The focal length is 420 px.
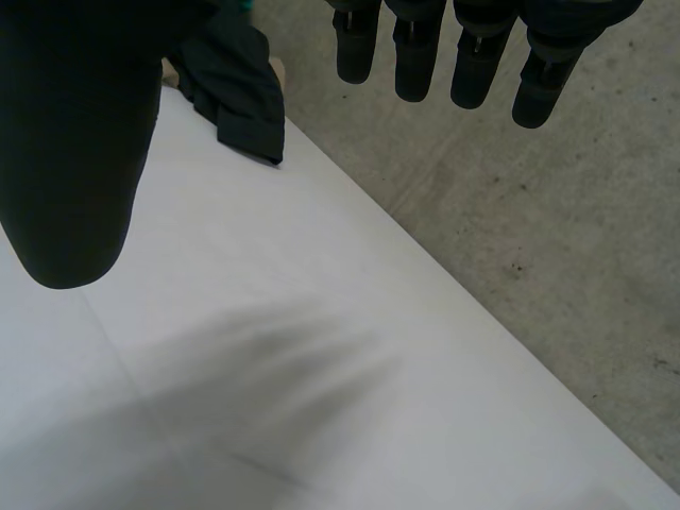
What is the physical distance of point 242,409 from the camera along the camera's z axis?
8.31 inches

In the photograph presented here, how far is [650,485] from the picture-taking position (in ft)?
1.527

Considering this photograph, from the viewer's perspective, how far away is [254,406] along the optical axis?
0.217m

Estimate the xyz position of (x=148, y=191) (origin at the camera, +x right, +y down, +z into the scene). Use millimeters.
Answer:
(-140, -45, 311)

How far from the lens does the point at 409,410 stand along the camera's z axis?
11.52 inches

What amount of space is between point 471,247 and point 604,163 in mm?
206

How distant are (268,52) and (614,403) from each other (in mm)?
642

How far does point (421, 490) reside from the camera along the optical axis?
0.782 ft

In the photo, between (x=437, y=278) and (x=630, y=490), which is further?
(x=437, y=278)

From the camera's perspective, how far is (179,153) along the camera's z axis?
0.389m

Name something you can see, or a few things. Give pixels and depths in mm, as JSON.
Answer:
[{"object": "navy garment", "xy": [239, 89], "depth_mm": 516}]

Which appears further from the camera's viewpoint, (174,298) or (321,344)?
(321,344)

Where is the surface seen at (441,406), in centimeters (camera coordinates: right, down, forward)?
(8.1, 11.9, 32.1)

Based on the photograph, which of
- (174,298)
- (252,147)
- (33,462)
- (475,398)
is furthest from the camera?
(252,147)

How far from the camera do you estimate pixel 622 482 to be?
41.6 cm

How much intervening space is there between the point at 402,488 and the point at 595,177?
1.639 ft

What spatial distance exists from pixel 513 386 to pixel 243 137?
40.6 centimetres

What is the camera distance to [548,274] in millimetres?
585
